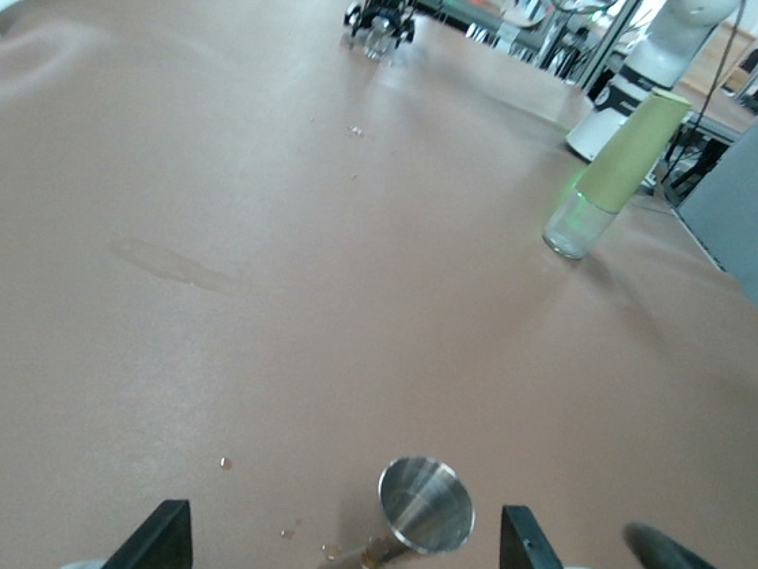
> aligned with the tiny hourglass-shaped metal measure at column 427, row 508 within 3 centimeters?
nope
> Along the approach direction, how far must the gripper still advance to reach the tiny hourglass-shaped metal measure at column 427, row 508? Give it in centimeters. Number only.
8.8
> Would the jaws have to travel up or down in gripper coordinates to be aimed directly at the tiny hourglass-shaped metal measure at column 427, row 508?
down
